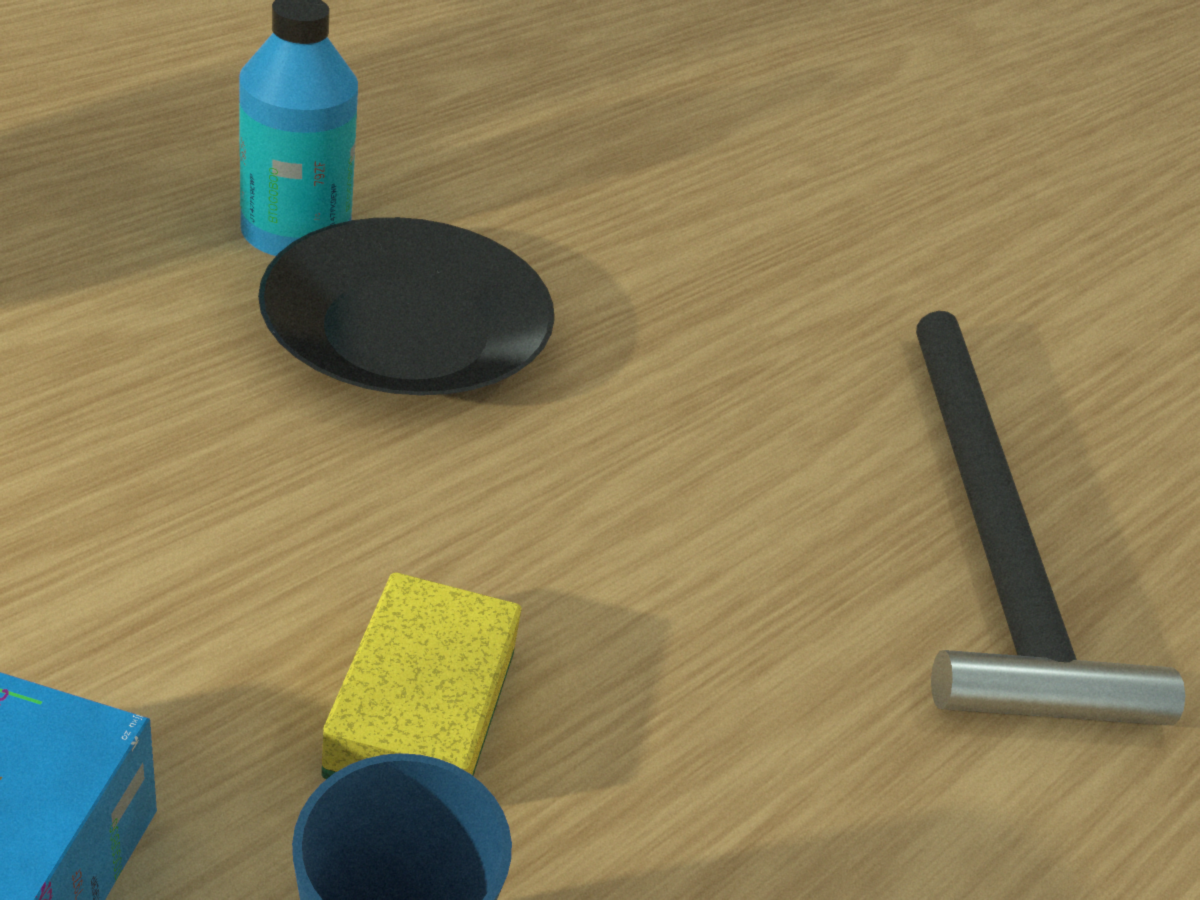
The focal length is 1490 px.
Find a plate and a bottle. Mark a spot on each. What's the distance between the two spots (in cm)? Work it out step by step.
Plate: at (406, 306), depth ~ 83.4 cm
Bottle: at (296, 130), depth ~ 80.2 cm
Offset across the image ~ 10.7 cm
Depth offset = 83.4 - 80.2 = 3.2 cm
Straight-line distance = sqrt(offset across the image**2 + depth offset**2) = sqrt(10.7**2 + 3.2**2) = 11.2 cm
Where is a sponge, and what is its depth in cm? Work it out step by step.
Pixel: (423, 676)
Opposite edges: (350, 668), (493, 714)
Apparent span = sqrt((493 - 350)**2 + (714 - 668)**2) = 150 px
Real span ~ 6.1 cm
Distance from the camera = focal length * real span / apparent span = 1490 * 6.1 / 150 = 60.6 cm
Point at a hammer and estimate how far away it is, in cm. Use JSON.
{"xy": [1021, 581], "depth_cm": 71.6}
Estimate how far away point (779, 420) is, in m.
0.82
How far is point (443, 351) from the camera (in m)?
0.81
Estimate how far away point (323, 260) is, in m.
0.84
